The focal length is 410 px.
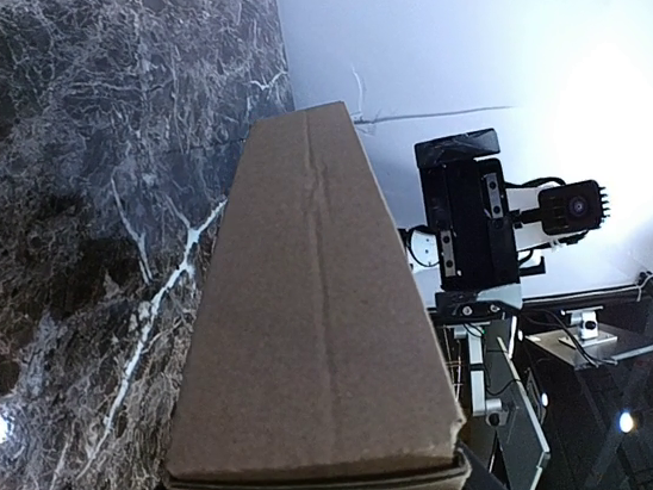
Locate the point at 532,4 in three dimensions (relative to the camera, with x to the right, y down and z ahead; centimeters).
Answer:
(37.5, -43.2, 58.6)

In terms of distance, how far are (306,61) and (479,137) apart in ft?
1.694

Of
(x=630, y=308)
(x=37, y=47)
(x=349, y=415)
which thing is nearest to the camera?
(x=349, y=415)

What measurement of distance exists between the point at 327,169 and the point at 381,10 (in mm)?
645

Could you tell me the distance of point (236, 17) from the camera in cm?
41.3

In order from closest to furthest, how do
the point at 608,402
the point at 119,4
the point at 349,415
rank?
the point at 349,415 < the point at 119,4 < the point at 608,402

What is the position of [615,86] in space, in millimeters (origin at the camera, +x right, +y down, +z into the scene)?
(563, -303, 615)

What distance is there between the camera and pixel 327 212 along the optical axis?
111 millimetres

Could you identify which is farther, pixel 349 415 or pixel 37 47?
pixel 37 47

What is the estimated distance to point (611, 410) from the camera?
3145mm

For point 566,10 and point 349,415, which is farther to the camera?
point 566,10

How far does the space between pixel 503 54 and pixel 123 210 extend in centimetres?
68.5

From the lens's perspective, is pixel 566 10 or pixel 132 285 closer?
pixel 132 285

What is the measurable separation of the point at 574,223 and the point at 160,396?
0.311 metres

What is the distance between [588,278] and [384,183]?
1.665 feet

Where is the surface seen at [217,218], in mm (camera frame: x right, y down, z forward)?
(-95, -23, 348)

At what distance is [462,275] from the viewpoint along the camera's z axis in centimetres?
31.3

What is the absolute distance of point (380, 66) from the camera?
679 millimetres

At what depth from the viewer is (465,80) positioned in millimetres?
667

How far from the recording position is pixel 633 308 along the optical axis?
765 millimetres

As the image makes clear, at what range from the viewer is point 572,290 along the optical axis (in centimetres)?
79.2

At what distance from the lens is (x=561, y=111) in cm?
65.7

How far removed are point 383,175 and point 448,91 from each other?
0.202 meters
